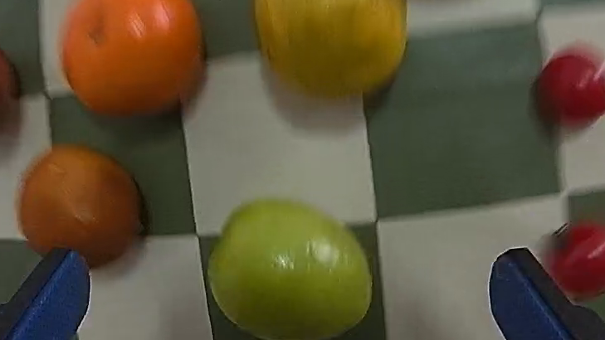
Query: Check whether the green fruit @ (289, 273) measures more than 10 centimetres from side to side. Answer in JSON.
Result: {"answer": false}
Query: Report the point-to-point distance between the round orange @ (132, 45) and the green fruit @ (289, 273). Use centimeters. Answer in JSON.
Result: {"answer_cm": 10.1}
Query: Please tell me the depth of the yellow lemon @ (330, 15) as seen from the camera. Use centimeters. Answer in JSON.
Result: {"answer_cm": 16.2}
